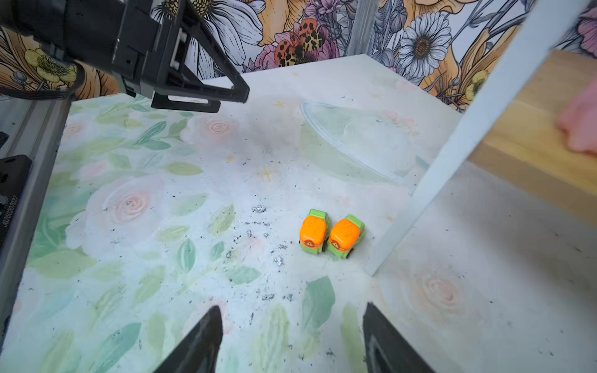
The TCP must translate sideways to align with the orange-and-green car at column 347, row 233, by six centimetres right.
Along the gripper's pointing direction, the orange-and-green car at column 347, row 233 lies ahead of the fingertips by eleven centimetres.
